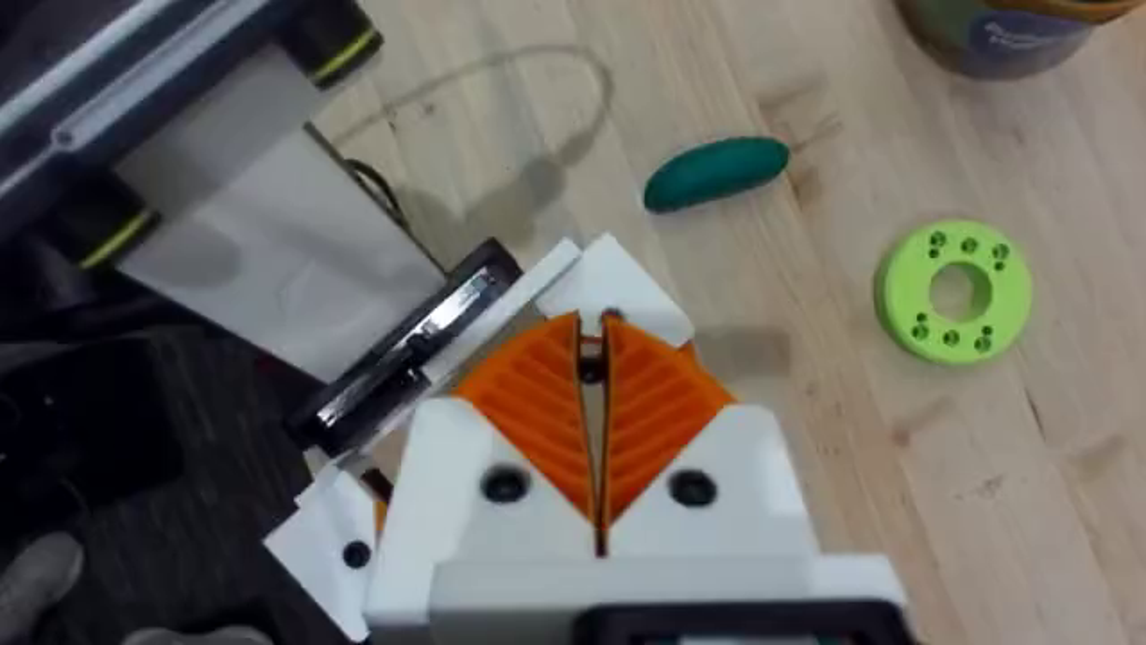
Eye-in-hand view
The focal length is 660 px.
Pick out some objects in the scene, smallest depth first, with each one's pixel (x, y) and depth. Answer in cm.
green oval object: [731, 165]; 38.9 cm
green oval object: [1001, 278]; 39.2 cm

